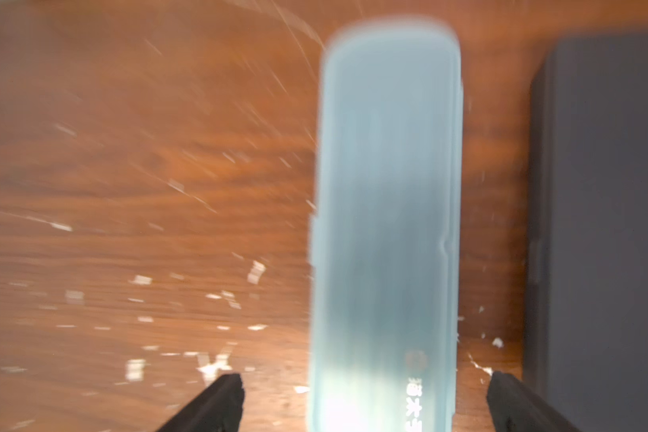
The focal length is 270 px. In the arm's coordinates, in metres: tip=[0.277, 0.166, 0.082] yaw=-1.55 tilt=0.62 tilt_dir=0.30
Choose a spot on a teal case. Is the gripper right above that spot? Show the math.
Teal case: at (383, 258)
Going straight down, the gripper lands at: (370, 352)
Offset right in the picture ≈ 0.007 m
Offset up in the picture ≈ 0.047 m
Picture right, in the arm's axes = (cos(yaw), sin(yaw)) = (cos(-1.55), sin(-1.55)) = (0.021, -1.000)
Picture up, in the arm's axes = (-sin(yaw), cos(yaw)) = (1.000, 0.021)
Move = offset right · picture right + offset up · picture up = 0.007 · (0.021, -1.000) + 0.047 · (1.000, 0.021) = (0.047, -0.006) m
Goal = tip + move = (0.277, 0.166) + (0.047, -0.006) = (0.324, 0.160) m
Length of the move = √(0.047² + (-0.006)²) = 0.047 m
Lined up (within 0.02 m)? 0.047 ≥ 0.02, so no
